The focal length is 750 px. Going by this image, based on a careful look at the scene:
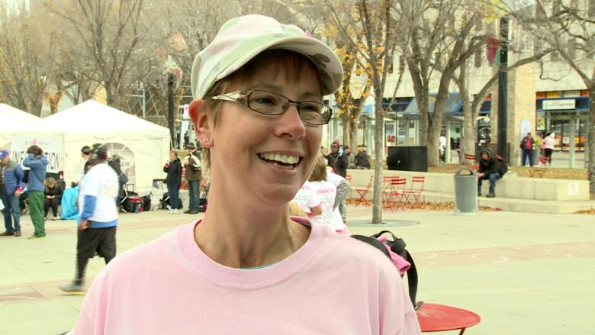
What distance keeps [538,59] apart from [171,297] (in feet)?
79.8

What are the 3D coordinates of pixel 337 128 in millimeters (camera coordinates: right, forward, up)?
(2831, 52969, 2750)

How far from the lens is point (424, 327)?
4930 mm

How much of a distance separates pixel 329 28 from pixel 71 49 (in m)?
15.5

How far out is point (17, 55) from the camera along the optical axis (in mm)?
37562

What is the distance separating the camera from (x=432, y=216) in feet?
59.9

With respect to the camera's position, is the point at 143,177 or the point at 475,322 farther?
the point at 143,177

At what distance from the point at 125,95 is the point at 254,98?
40465 millimetres

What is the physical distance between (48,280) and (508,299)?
19.7 ft

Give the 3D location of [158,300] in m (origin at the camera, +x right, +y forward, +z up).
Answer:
(-0.31, 1.66, -0.29)

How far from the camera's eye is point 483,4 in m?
20.5

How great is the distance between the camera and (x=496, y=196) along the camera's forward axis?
20.6 meters

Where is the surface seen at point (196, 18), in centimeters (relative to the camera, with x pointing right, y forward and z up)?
(-356, 2639, 524)

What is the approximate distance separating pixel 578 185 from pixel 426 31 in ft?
26.4

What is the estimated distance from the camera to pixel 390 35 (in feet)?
54.3

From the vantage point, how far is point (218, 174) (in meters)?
1.79

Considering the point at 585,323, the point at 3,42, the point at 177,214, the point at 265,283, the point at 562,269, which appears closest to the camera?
the point at 265,283

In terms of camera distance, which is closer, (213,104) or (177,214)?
(213,104)

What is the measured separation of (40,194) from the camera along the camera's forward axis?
14.6 m

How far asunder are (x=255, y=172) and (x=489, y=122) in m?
44.8

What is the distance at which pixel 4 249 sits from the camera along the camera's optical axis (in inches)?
529

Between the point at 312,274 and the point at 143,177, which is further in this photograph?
the point at 143,177

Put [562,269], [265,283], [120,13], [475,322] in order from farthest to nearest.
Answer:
[120,13], [562,269], [475,322], [265,283]
